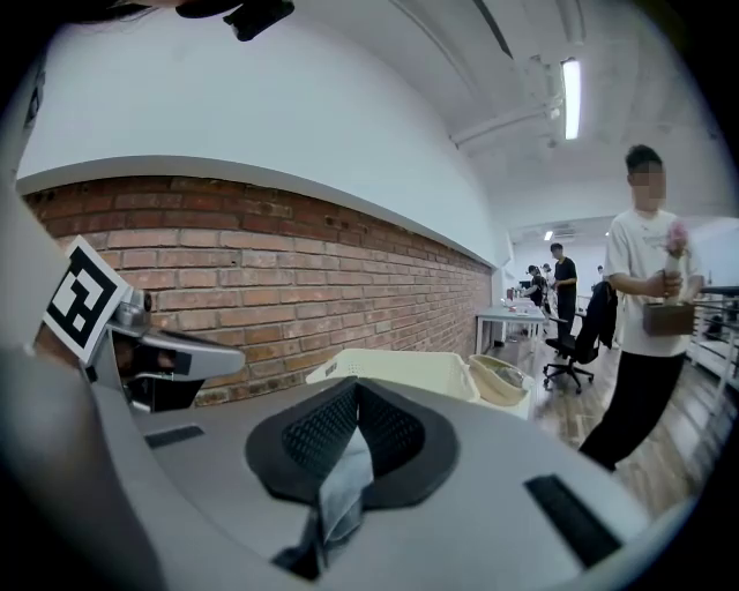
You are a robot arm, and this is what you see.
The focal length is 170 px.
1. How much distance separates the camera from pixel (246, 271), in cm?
46.1 centimeters, roughly.
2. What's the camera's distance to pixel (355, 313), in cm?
Roughly 72.3 centimeters from the viewpoint.
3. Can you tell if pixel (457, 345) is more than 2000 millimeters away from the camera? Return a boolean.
false
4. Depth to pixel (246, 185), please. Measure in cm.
Close to 44.2 centimeters.
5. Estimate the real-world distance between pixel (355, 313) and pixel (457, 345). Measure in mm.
Close to 1253 millimeters.
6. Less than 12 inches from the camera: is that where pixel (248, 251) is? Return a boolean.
false
